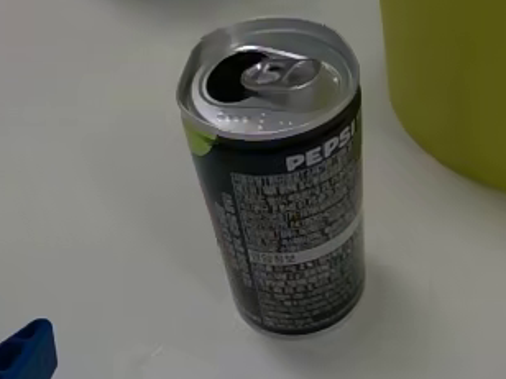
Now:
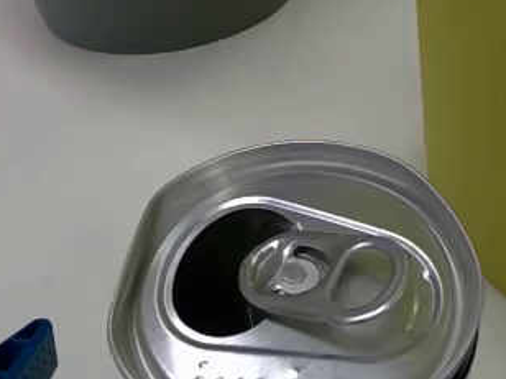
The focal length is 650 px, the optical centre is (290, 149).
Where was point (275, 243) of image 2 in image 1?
[259, 65]
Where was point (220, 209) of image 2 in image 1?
[233, 51]
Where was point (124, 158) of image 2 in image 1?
[163, 64]
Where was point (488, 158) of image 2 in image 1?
[412, 52]
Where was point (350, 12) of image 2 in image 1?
out of view
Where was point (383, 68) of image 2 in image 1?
[363, 2]
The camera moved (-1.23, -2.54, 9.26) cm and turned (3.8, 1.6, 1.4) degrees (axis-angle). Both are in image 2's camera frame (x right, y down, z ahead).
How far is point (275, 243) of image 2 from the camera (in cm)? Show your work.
Same point in image 1: (259, 65)
Lens distortion: small
Without the rotation = (259, 65) rotated by (-3.8, -1.6, -1.4) degrees = (240, 109)
Disparity in y = 109 - 243 = -134 px
Pixels from centre = 109 - 149 = -40 px
Depth = (focal length * move down - pixels from centre * move ahead) / disparity = (650 * (-2.54) - (-40) * 9.26) / (-134) = (-1651 - (-370.4)) / (-134) = -1280.6 / (-134) = 9.6 cm
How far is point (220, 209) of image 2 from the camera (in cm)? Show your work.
Same point in image 1: (233, 51)
Lens distortion: small
Without the rotation = (233, 51) rotated by (-3.8, -1.6, -1.4) degrees = (213, 96)
Disparity in y = 96 - 209 = -113 px
Pixels from centre = 96 - 149 = -53 px
Depth = (focal length * move down - pixels from centre * move ahead) / disparity = (650 * (-2.54) - (-53) * 9.26) / (-113) = (-1651 - (-490.78)) / (-113) = -1160.22 / (-113) = 10.3 cm
